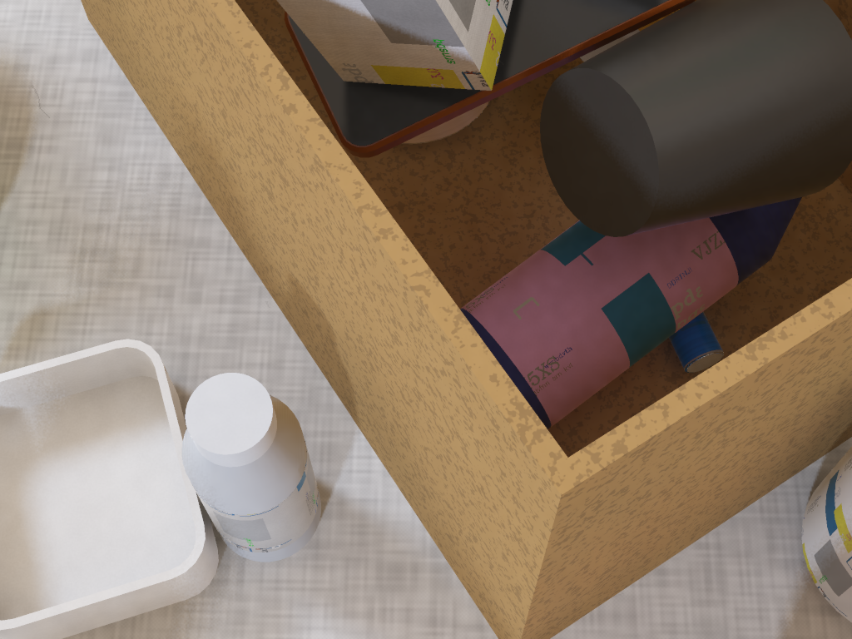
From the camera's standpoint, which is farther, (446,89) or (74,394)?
(74,394)

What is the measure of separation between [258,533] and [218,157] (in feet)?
0.49

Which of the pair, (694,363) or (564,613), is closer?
(564,613)

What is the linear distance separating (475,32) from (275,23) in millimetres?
247

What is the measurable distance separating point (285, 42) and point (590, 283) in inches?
8.99

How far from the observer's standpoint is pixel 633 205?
0.43 metres

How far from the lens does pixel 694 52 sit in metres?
0.43

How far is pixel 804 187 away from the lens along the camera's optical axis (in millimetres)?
467

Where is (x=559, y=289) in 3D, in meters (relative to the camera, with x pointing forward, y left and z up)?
(0.509, -0.052, 0.012)

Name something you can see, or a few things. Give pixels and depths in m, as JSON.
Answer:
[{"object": "cup", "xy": [703, 116], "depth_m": 0.424}]

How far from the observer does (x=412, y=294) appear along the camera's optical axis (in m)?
0.35

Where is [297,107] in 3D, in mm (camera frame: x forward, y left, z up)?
(369, 36, 60)

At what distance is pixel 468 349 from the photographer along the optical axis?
1.106 ft

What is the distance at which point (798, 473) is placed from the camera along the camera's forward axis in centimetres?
55.2

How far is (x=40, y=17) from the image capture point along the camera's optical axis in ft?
2.16

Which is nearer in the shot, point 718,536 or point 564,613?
point 564,613

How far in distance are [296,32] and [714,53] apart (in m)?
0.15

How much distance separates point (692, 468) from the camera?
397mm
